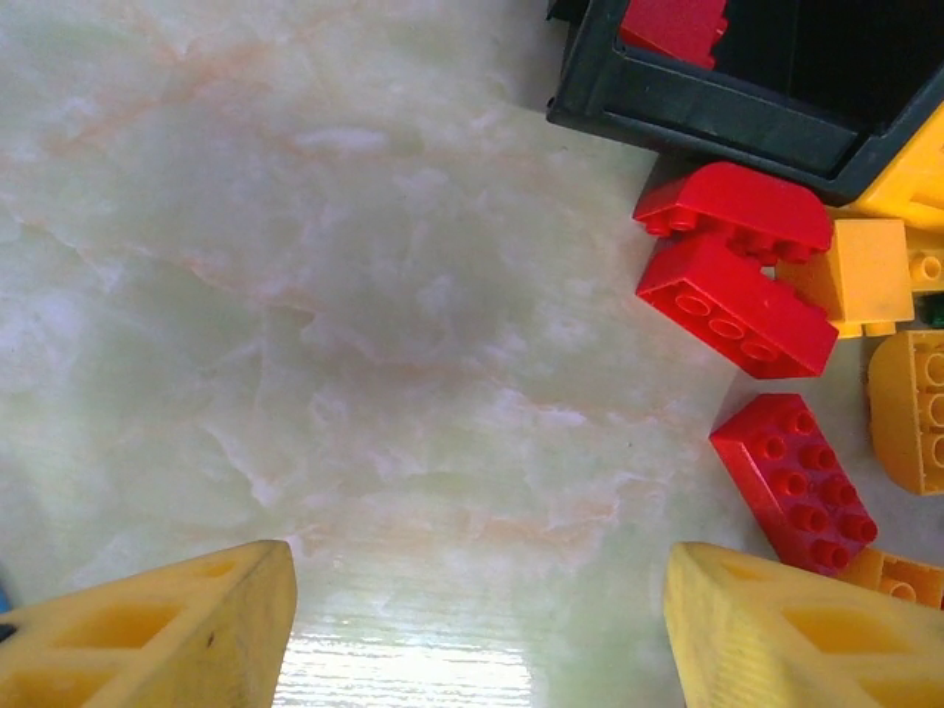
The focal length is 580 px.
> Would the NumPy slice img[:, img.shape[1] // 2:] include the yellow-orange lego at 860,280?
yes
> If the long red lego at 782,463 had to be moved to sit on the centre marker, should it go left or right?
left
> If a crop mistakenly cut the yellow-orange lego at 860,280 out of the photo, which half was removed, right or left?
right
